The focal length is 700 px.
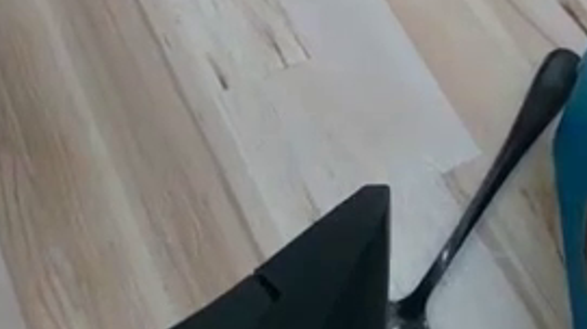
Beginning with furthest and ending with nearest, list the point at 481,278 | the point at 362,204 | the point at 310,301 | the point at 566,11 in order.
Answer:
the point at 566,11 → the point at 481,278 → the point at 362,204 → the point at 310,301

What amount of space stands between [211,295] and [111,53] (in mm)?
109

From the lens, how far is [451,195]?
278mm

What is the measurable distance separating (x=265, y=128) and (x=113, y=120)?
0.190 ft

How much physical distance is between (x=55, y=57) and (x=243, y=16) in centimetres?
7.6

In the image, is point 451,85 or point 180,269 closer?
point 180,269

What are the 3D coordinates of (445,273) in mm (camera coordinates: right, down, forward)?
(57, 41, 265)

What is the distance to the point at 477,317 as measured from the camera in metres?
0.259

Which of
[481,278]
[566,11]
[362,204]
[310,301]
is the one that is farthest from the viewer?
[566,11]

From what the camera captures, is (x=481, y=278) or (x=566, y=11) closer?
(x=481, y=278)

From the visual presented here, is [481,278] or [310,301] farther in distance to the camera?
[481,278]

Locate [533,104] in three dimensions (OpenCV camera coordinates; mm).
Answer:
(103, -25, 292)

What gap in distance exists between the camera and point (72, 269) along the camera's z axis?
0.267 metres

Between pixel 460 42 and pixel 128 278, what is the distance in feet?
0.543

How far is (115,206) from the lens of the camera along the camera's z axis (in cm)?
27.6

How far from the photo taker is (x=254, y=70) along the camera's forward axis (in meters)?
0.300

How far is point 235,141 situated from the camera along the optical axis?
28.7 cm

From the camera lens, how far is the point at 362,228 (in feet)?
0.290

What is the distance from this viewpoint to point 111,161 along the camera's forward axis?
28.3 cm

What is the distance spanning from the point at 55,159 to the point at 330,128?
0.338ft

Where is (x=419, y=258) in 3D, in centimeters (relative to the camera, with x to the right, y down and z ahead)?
(4.8, 3.6, 26.8)

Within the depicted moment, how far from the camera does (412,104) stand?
294 mm

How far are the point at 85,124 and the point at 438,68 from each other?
0.144 metres
